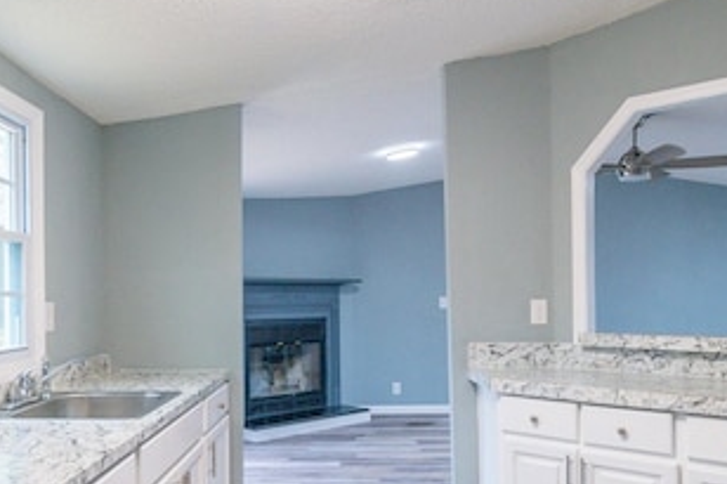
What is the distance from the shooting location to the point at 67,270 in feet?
9.62

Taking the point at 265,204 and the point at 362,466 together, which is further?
the point at 265,204

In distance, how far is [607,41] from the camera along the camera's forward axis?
10.1 feet

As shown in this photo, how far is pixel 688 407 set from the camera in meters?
2.17

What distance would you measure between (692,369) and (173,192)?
259 cm

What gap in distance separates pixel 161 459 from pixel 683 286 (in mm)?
5364

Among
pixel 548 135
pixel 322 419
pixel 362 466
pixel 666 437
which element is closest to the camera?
pixel 666 437

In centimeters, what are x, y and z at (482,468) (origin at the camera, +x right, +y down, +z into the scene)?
(57, 110, 301)

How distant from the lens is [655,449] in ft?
7.32

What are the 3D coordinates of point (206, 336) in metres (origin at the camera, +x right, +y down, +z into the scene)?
(-0.80, 0.50, 3.27)

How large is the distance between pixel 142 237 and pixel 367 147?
209cm

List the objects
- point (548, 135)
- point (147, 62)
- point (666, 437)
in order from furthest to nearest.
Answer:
point (548, 135) > point (147, 62) > point (666, 437)

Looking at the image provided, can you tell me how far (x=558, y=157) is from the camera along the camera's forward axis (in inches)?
125

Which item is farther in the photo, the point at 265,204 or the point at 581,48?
the point at 265,204

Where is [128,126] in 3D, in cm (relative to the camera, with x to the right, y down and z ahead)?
(-121, -57, 345)

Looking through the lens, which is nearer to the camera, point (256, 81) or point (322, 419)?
point (256, 81)

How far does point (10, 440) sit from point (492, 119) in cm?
248

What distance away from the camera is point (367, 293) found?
705 cm

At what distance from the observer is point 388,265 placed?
23.1ft

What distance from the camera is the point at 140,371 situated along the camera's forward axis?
10.6 feet

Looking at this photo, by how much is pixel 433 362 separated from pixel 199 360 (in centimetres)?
400

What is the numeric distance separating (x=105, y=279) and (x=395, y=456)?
108 inches

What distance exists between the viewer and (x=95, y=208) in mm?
3298
